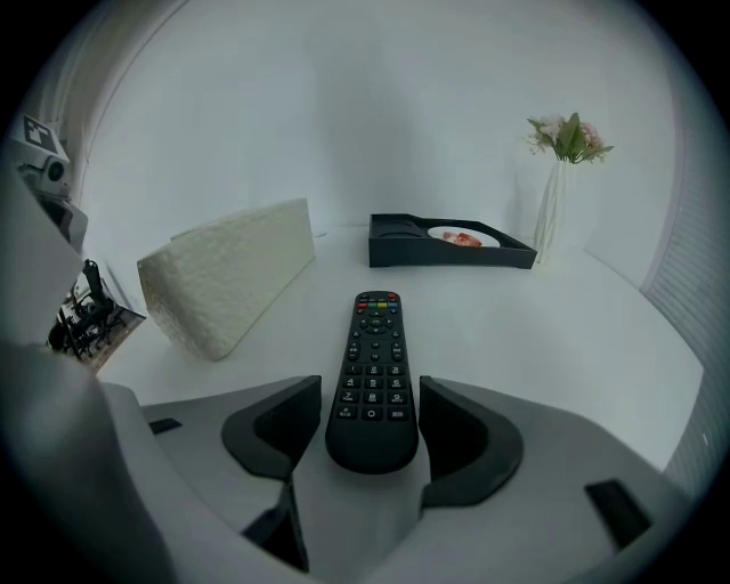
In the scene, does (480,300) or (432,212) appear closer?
(480,300)

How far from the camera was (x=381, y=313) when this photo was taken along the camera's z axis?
0.151 meters

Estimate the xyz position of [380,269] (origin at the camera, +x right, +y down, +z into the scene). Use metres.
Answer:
(0.022, -0.034, 0.254)

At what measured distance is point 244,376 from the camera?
0.116 metres

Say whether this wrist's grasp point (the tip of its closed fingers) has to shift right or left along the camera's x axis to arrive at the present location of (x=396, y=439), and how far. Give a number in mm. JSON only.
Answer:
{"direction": "right", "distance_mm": 24}

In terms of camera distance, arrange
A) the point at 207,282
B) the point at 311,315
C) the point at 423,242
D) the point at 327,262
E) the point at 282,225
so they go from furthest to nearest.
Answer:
the point at 327,262 → the point at 423,242 → the point at 282,225 → the point at 311,315 → the point at 207,282

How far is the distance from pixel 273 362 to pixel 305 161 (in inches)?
20.75

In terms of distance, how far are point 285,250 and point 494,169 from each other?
0.555 m

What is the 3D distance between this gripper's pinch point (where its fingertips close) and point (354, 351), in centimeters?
1.5

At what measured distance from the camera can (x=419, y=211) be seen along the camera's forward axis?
45.5cm

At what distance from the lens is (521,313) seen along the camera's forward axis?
0.161m

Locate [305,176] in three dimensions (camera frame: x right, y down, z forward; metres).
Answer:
(-0.177, -0.341, 0.435)

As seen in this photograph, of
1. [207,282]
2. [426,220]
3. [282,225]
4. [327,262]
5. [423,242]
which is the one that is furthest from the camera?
[426,220]

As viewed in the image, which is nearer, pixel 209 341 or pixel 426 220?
pixel 209 341

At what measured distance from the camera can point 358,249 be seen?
33.1 cm

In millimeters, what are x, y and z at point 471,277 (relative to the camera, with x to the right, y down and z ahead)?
(154, -22, 227)

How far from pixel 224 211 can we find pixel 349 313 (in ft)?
2.301

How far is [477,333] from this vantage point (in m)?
0.145

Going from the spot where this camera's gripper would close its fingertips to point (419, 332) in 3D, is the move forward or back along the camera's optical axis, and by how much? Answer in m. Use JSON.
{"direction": "forward", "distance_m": 0.045}

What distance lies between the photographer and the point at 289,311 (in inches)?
7.17

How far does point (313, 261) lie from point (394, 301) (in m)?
0.184

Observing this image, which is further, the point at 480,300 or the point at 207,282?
the point at 480,300

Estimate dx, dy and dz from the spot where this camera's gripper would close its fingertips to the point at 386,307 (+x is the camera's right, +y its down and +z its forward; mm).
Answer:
(26, -40, 51)

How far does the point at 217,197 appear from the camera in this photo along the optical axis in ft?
1.585

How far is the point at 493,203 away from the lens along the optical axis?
0.400 m

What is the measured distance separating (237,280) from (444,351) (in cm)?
19.4

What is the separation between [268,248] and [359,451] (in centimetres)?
20.5
